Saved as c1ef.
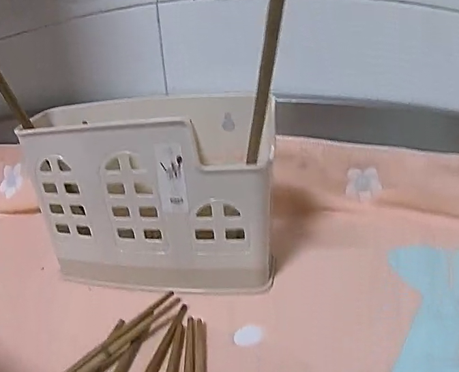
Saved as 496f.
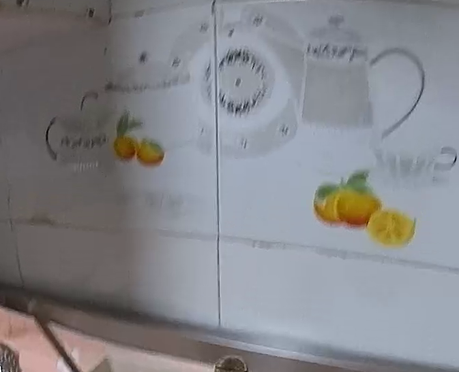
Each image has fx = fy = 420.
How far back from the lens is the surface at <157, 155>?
It's 449 mm away.
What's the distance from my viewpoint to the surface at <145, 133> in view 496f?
447 mm.
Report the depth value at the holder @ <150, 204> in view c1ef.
Around 296 mm.
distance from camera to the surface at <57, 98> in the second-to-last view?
481 mm or so.
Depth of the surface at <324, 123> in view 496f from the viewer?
Roughly 380 mm.
